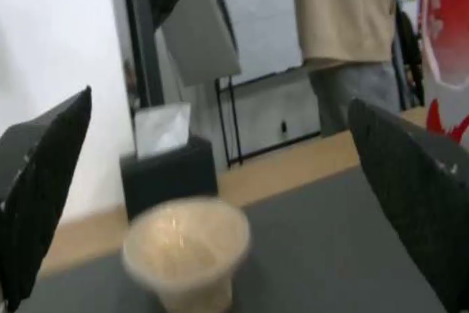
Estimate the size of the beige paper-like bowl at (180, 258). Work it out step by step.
True size ≈ 15.5 cm
Opposite edges: (164, 309), (202, 196)
Size in pixels = √((202 − 164)² + (309 − 196)²) = 119 px
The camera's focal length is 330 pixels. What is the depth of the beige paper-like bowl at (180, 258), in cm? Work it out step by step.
Depth = focal length × true size ÷ size in pixels = 330 × 15.5 ÷ 119 = 43.0 cm
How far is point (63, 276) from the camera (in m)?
0.549
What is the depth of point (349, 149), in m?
0.799
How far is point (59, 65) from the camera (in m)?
0.805
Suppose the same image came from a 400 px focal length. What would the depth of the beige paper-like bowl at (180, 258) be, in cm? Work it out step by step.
Depth = focal length × true size ÷ size in pixels = 400 × 15.5 ÷ 119 = 52.1 cm
